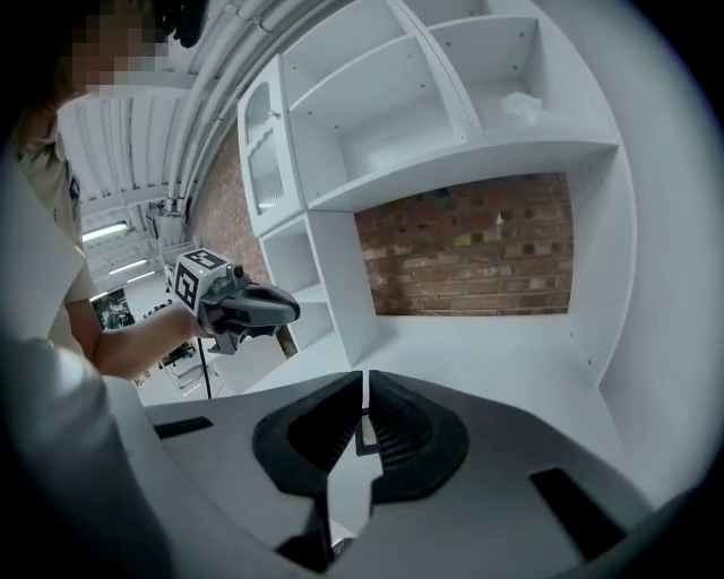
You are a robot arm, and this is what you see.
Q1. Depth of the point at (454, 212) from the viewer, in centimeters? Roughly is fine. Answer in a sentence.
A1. It's about 50 centimeters away.

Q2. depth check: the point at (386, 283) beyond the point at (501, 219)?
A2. Yep

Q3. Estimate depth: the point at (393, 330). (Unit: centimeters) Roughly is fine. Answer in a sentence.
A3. That's 69 centimeters.

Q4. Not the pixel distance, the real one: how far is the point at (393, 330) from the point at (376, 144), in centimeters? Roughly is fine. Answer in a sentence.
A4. They're about 71 centimeters apart.

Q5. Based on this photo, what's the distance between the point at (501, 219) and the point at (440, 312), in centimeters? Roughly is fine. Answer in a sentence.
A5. I get 40 centimeters.

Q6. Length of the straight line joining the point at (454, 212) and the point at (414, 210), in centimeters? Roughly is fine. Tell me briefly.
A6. Looks like 14 centimeters.

